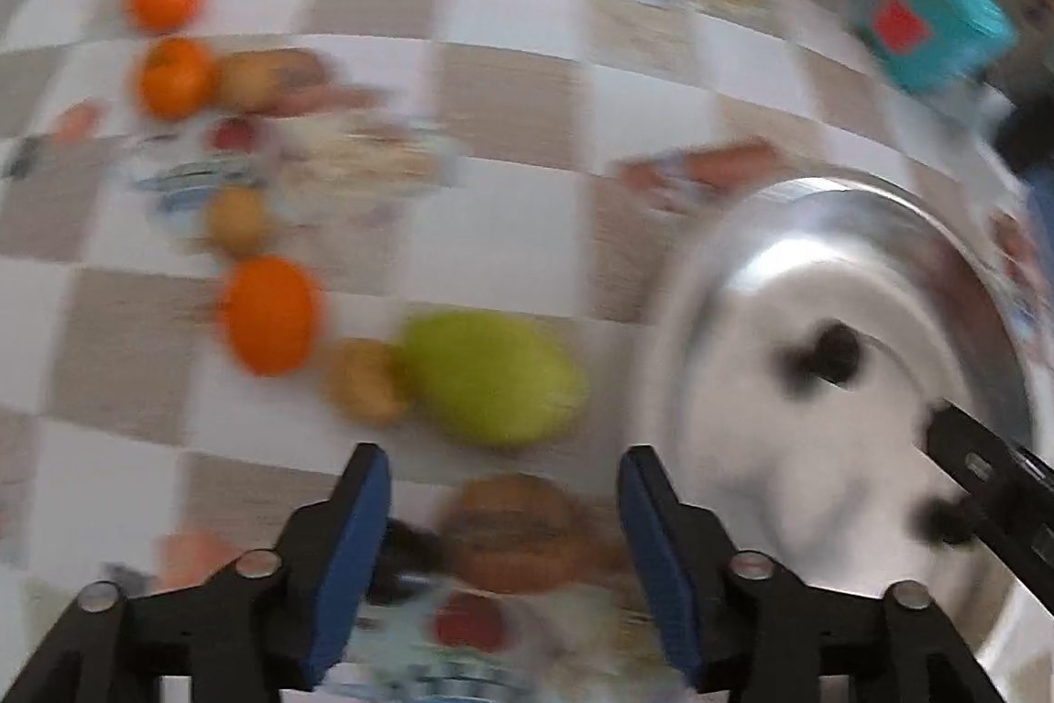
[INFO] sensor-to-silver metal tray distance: 7.5 inches
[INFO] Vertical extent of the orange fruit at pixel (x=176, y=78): 1.1 inches
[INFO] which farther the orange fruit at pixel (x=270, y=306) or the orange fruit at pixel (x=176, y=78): the orange fruit at pixel (x=176, y=78)
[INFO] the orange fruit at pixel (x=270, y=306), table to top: 1.2 inches
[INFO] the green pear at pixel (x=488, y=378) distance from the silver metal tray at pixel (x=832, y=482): 5.9 inches
